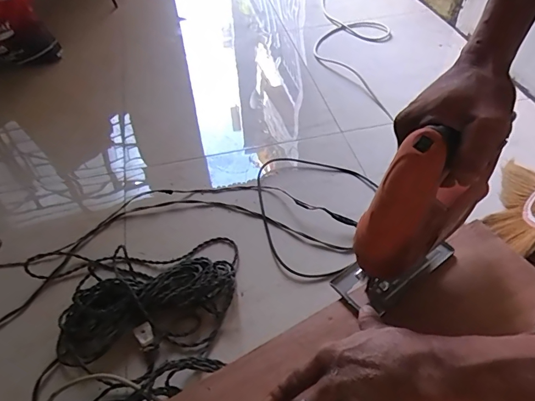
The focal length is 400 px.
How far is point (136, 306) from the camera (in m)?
0.795
